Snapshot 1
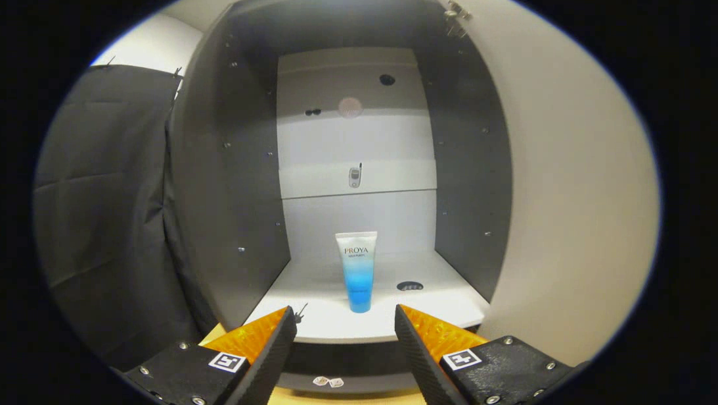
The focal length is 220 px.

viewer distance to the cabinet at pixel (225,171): 9.5 inches
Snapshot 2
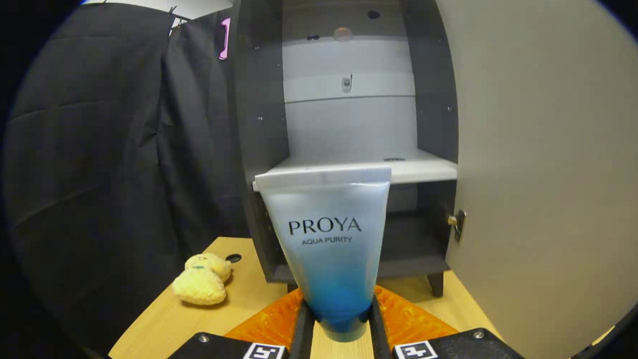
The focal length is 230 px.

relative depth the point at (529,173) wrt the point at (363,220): 3.3 inches
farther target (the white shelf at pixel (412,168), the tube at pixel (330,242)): the white shelf
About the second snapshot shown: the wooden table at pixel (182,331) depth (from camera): 13.2 inches
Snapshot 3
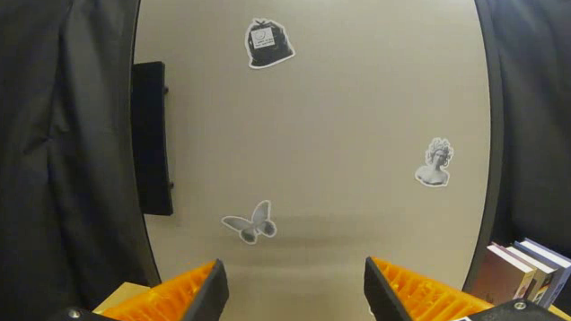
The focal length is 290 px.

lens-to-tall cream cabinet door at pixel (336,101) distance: 9.9 inches
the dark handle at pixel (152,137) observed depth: 9.4 inches
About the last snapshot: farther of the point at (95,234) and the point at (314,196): the point at (95,234)
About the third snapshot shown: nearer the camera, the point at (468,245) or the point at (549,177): the point at (468,245)
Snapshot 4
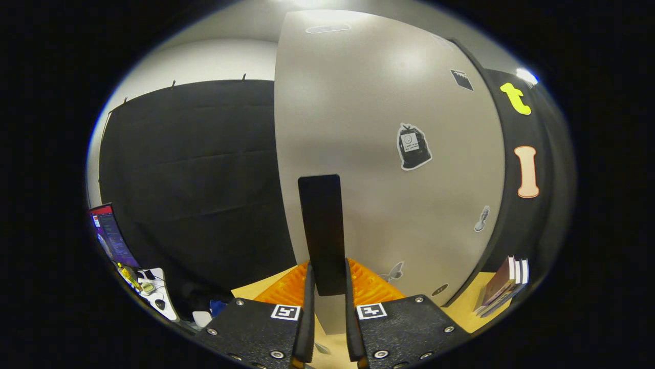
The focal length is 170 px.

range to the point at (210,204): 28.5 inches
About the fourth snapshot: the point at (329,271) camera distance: 4.9 inches
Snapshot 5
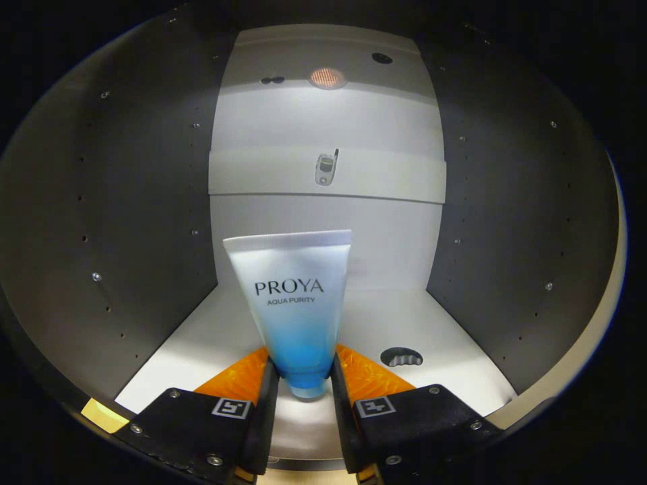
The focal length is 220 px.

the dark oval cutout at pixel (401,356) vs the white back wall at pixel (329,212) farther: the white back wall
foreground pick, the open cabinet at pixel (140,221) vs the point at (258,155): the open cabinet at pixel (140,221)
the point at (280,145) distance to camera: 10.5 inches
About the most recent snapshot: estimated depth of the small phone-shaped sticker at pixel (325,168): 10.9 inches
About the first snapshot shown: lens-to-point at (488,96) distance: 7.9 inches
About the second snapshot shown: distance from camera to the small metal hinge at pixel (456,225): 13.3 inches
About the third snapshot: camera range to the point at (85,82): 38.4 inches
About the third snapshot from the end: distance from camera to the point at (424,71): 9.6 inches
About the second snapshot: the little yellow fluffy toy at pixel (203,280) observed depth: 17.6 inches
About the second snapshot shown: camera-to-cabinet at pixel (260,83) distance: 15.9 inches
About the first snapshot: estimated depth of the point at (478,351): 2.4 inches
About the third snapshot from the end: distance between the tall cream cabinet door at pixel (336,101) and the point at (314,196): 4.0 inches
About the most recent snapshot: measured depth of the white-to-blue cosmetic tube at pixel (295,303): 3.4 inches
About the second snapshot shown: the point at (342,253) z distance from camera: 3.4 inches
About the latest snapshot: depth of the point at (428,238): 12.1 inches
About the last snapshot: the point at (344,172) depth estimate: 11.0 inches
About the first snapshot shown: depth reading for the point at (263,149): 14.5 inches
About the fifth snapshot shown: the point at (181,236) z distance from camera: 8.6 inches
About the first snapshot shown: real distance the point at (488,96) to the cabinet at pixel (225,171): 13.9 inches
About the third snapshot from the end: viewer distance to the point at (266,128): 10.1 inches
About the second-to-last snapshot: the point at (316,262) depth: 4.9 inches
